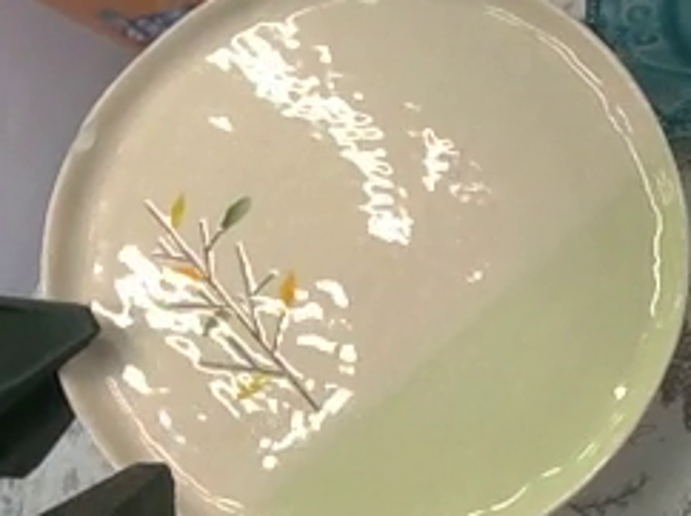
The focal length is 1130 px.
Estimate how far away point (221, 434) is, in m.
0.358
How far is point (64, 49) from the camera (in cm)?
85.2
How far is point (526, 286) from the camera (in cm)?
35.9
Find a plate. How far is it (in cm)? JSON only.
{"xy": [366, 223], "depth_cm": 36.8}
